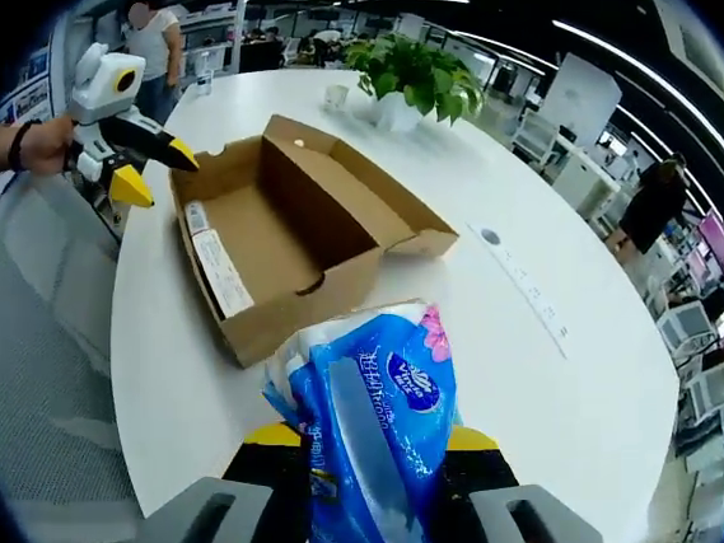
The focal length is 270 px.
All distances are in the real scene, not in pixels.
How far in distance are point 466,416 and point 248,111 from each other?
904 millimetres

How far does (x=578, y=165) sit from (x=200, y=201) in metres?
3.203

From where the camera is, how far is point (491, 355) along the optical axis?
295 millimetres

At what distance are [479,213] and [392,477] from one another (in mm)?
523

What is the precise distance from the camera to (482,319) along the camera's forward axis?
0.328 metres

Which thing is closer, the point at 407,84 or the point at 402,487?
the point at 402,487

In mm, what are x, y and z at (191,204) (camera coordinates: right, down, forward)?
(-246, -103, 326)

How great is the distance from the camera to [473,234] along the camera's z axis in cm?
44.5

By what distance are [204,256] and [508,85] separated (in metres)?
6.258

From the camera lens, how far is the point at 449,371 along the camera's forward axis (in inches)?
3.31

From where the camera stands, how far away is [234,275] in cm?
22.4

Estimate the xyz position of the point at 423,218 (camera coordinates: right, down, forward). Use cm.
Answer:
(8.8, -7.9, 38.2)

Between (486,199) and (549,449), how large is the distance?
50.9cm

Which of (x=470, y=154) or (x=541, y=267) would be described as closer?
(x=541, y=267)

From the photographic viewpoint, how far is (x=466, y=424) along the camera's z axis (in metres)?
0.234

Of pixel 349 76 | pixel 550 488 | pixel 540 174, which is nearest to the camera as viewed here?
pixel 550 488

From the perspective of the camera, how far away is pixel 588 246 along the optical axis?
1.900 feet

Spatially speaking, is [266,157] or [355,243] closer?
[355,243]

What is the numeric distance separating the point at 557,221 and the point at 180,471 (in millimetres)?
904

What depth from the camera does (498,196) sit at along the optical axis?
1.888 ft

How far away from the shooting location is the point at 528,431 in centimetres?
23.3

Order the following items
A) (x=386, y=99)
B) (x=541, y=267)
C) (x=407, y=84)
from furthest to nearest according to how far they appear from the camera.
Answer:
(x=386, y=99)
(x=407, y=84)
(x=541, y=267)

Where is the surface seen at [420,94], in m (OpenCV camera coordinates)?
(0.135, -0.428, 0.535)
